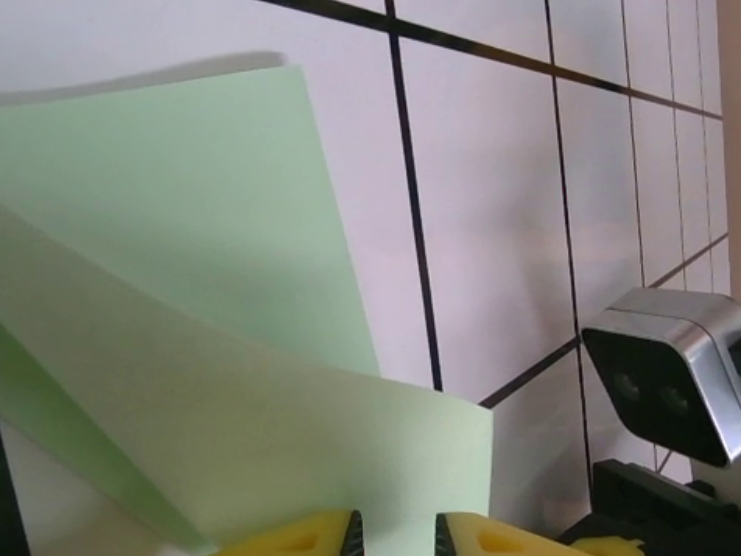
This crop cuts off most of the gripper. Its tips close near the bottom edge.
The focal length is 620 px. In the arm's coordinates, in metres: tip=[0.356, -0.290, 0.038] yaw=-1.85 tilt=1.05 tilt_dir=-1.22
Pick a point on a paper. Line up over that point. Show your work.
Paper: pixel (178, 249)
Where the gripper would land: (269, 512)
Offset right in the picture ~ -0.021 m
Offset up in the picture ~ 0.044 m
Picture right, in the arm's axes = (cos(yaw), sin(yaw)) = (cos(-1.85), sin(-1.85)) = (-0.276, -0.961)
Picture up, in the arm's axes = (-sin(yaw), cos(yaw)) = (0.961, -0.276)
Move = offset right * picture right + offset up * picture up = -0.021 * (-0.276, -0.961) + 0.044 * (0.961, -0.276) = (0.048, 0.008) m
Target = tip + move = (0.356, -0.290) + (0.048, 0.008) = (0.404, -0.282) m
Length of the move = sqrt(0.048**2 + 0.008**2) = 0.049 m
Lined up before the move (within 0.02 m)? 0.049 >= 0.02, so no
